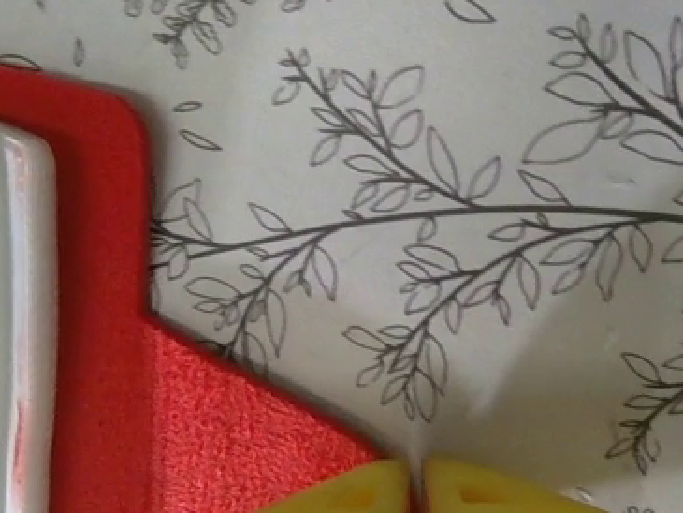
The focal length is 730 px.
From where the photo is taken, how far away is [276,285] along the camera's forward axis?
0.315 ft

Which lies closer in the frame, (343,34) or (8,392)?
(343,34)

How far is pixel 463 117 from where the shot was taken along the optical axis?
82 mm

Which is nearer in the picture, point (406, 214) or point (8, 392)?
point (406, 214)

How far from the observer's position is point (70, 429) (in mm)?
112

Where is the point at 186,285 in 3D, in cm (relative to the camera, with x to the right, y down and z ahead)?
(-2.1, 0.4, 10.1)

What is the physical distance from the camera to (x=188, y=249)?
0.10 meters

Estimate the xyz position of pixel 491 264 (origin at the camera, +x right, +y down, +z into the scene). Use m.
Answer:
(0.018, 0.001, 0.085)

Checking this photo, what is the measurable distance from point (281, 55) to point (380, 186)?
20 millimetres

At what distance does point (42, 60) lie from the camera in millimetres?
99

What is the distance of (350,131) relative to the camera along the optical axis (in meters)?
0.09

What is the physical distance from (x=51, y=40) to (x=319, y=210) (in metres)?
0.04

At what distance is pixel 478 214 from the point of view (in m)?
0.08

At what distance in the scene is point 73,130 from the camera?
0.323ft

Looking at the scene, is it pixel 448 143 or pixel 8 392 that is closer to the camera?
pixel 448 143

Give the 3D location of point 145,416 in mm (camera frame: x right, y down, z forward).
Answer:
(-27, 22, 107)

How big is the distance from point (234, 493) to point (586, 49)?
7.5cm

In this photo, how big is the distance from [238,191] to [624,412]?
0.05m

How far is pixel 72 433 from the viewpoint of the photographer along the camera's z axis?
0.11 m

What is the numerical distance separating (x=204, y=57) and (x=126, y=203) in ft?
0.07

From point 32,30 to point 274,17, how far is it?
0.114ft
